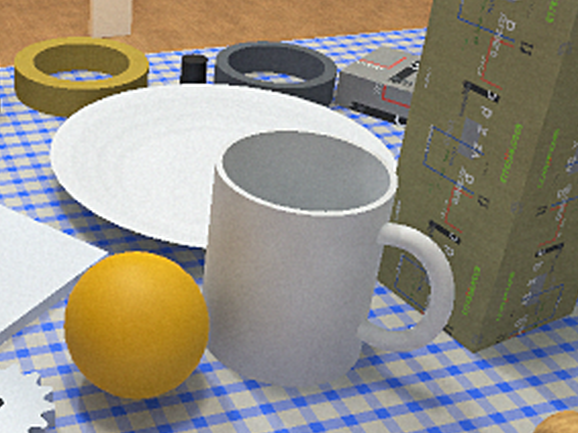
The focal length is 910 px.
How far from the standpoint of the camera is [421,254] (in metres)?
0.413

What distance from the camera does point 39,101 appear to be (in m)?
0.653

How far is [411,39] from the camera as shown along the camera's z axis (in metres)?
0.871

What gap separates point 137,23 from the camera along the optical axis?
2.676 metres

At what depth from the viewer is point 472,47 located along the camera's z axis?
438mm

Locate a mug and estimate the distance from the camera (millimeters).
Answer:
(307,262), 406 millimeters

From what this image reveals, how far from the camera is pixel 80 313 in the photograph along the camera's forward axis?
0.387 m

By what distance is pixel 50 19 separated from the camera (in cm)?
263.3

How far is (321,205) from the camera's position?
480 millimetres
